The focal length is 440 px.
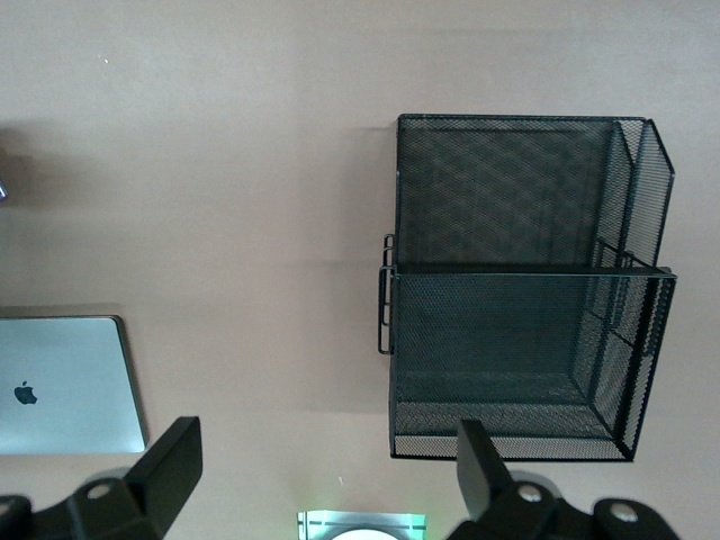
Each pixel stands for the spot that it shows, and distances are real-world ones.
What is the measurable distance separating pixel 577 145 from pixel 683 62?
0.434 feet

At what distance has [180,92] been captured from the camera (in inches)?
19.15

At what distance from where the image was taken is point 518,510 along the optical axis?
99mm

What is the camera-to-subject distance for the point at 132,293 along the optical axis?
0.562m

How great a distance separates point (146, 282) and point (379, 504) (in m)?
0.465

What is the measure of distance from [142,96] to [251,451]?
491mm

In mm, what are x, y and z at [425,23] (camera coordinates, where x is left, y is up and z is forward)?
(-67, 264, 459)

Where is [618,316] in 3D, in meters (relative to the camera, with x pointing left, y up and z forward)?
(-0.273, -0.048, 0.462)

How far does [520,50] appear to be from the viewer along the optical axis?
464 millimetres

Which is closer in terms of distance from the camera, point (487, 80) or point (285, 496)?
point (487, 80)

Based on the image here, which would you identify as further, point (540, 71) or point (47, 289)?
point (47, 289)

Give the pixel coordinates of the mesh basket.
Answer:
(516,314)

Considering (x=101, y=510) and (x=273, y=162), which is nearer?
(x=101, y=510)

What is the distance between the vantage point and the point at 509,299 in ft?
1.793

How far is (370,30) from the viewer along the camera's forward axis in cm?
46.3

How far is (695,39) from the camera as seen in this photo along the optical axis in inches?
17.94

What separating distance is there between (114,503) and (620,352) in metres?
0.482

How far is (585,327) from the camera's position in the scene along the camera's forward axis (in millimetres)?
541
